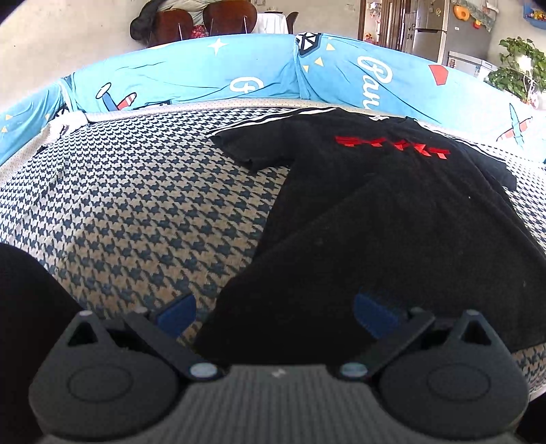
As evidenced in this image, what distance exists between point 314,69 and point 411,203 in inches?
15.64

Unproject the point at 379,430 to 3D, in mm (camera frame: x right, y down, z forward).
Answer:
(21, 41, 39)

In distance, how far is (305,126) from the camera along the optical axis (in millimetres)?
390

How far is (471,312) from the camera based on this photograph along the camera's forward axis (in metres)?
0.080

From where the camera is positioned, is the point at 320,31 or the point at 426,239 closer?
the point at 426,239

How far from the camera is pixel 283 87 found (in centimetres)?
49.0

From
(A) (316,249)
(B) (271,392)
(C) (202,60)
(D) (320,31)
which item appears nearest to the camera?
(B) (271,392)

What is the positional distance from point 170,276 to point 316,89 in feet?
1.598

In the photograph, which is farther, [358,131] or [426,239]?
[358,131]

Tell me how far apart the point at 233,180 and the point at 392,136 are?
11.25 inches

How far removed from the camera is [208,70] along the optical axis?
48.3 centimetres

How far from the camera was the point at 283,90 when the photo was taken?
0.494m

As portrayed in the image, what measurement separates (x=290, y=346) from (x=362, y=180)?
21.0cm

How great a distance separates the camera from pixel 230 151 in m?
0.348

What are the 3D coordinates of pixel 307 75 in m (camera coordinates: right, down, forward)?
(0.064, -0.348, 0.474)

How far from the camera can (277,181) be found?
0.308 meters

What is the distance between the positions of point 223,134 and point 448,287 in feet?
1.173

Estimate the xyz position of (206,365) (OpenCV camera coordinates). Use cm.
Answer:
(-1.9, 3.5, 6.1)

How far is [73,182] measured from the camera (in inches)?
12.09

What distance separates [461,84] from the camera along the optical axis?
1.408ft

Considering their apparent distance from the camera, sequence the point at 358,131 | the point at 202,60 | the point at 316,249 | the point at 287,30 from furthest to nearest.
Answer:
the point at 287,30
the point at 202,60
the point at 358,131
the point at 316,249

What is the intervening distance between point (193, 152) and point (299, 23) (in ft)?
13.334
